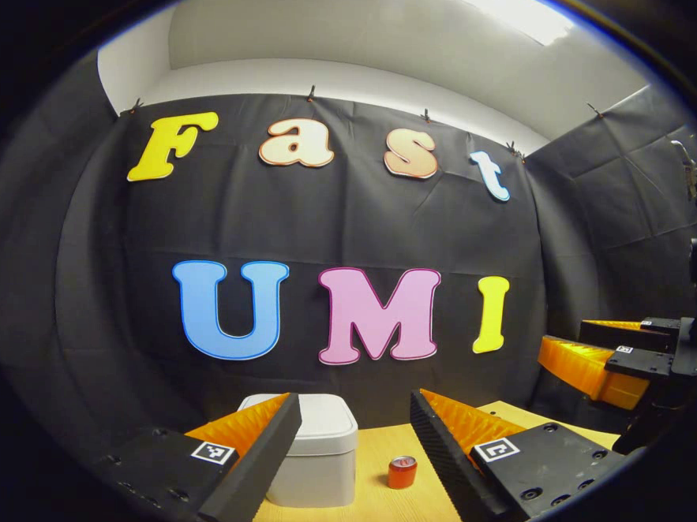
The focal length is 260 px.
Operator: What's the distance between the spot at pixel x=432, y=398 and the spot at pixel x=391, y=281? I need it in centimeters. No need to be exact. Format: JSON
Robot: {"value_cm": 60}
Operator: Please tell me the depth of the spot at pixel x=504, y=361 as seen from the camera. I need it in centimeters. No need to be exact. Format: JSON
Robot: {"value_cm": 74}
Operator: Which is farther away in this picture, the spot at pixel x=432, y=398 or the spot at pixel x=177, y=188? Format: JSON
Robot: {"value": "spot at pixel x=177, y=188"}
Operator: nearer the camera? the spot at pixel x=417, y=165 or the spot at pixel x=146, y=199
Format: JSON
Robot: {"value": "spot at pixel x=146, y=199"}
Operator: Tell me the distance from the viewpoint to the spot at pixel x=443, y=326. I need it in centimeters. No need to be exact. Format: JSON
Robot: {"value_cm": 72}
Operator: how far away is the spot at pixel x=391, y=281 from the camera in this shot
I need it in centimeters. No need to be exact. Format: JSON
Robot: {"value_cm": 72}
